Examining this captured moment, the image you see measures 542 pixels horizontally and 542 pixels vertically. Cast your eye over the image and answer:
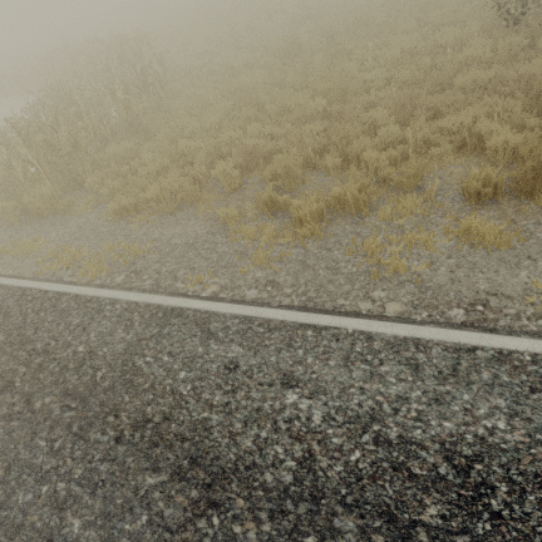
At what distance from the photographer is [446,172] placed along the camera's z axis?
6515mm

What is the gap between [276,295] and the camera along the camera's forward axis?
16.9ft

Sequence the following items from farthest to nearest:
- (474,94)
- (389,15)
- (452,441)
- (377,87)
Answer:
(389,15) > (377,87) > (474,94) > (452,441)

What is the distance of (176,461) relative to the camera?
3502mm

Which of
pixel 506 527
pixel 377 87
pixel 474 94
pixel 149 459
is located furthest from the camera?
pixel 377 87

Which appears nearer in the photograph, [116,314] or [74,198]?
[116,314]

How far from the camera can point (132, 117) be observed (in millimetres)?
11185

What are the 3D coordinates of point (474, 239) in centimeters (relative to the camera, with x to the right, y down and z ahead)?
(243, -40, 517)

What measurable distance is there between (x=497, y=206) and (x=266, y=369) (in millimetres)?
3816

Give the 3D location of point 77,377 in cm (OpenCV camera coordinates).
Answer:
(-229, 124, 451)

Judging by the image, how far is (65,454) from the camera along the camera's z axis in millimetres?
3734

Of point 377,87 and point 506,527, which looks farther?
point 377,87

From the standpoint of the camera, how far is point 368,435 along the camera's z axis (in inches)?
134

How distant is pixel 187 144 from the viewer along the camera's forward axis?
8.90 meters

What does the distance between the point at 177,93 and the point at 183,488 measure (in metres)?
13.6

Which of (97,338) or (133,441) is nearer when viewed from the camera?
(133,441)

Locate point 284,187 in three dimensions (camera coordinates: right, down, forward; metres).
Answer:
(0.19, -1.43, 6.92)

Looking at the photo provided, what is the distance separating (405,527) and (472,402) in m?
1.16

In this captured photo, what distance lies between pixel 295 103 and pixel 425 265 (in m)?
6.47

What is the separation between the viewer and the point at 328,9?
58.9ft

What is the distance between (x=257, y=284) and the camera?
5.43m

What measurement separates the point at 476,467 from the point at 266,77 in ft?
35.2
